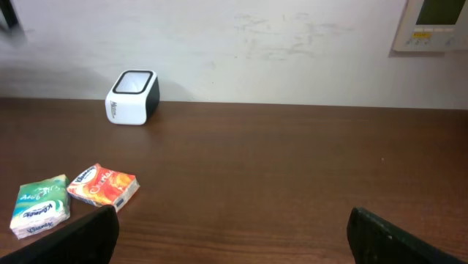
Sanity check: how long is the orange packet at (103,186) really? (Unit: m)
It measures roughly 0.081 m.
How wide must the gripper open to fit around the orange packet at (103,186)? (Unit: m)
I'd say 0.050 m.
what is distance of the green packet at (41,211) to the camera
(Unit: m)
It's about 0.277 m away.
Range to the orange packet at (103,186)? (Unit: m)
I'd estimate 0.310 m.
